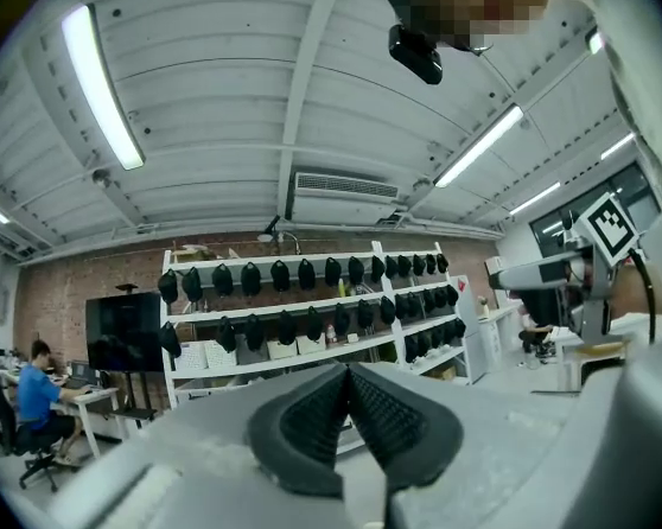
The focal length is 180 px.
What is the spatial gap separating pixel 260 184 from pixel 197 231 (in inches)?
38.97

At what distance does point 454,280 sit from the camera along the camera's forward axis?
6.818 feet

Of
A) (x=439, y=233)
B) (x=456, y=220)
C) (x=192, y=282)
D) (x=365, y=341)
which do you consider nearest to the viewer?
(x=192, y=282)

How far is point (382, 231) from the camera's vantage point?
2803 mm

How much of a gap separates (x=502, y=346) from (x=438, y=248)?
230.2 centimetres

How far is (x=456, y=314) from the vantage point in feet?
6.068

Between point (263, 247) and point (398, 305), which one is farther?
point (263, 247)

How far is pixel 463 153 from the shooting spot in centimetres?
137.4

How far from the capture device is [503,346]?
85.13 inches

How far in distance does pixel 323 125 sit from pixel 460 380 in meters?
3.199

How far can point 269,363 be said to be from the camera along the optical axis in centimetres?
122.2

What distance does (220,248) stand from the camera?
6.674 feet

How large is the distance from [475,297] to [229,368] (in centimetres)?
391.9

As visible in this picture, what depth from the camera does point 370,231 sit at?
273.4 centimetres

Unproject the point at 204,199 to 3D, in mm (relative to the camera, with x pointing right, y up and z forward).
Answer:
(-1601, 832, 1978)

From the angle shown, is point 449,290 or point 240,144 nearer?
point 240,144

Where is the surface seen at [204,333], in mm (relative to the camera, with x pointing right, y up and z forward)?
(-1362, -720, 1627)

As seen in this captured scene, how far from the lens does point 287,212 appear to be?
2420 mm

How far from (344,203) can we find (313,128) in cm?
87.8

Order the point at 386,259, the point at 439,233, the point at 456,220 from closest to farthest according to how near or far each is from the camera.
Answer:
1. the point at 386,259
2. the point at 439,233
3. the point at 456,220

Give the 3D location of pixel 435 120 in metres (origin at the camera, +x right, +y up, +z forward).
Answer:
(1.014, 1.464, 1.355)

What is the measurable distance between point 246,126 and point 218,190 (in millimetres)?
919

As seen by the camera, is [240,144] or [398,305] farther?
[398,305]
